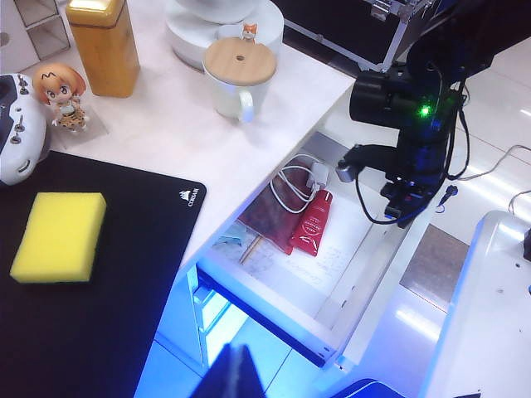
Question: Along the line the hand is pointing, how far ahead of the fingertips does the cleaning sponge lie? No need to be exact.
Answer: 0.26 metres

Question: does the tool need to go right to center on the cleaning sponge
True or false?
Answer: False

